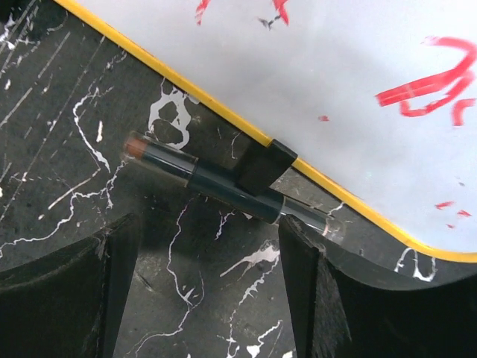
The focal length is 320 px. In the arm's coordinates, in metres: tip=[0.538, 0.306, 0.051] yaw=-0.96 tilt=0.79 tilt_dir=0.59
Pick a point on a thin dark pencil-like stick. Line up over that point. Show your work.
Thin dark pencil-like stick: at (229, 186)
Going straight down, the gripper lands at: (209, 210)
Error right in the image ≈ 0.011 m
Error up in the image ≈ 0.013 m
Image right, in the arm's axes = (cos(yaw), sin(yaw)) = (cos(-0.96), sin(-0.96)) = (0.574, -0.819)
Image up, in the arm's axes = (-sin(yaw), cos(yaw)) = (0.819, 0.574)
Move = error right × image right + error up × image up = 0.011 × (0.574, -0.819) + 0.013 × (0.819, 0.574) = (0.017, -0.002) m
New position = tip + move = (0.538, 0.306) + (0.017, -0.002) = (0.555, 0.304) m
Distance to move = √(0.017² + (-0.002)²) = 0.017 m
Already lined up (within 0.02 m)? 0.017 < 0.02, so yes
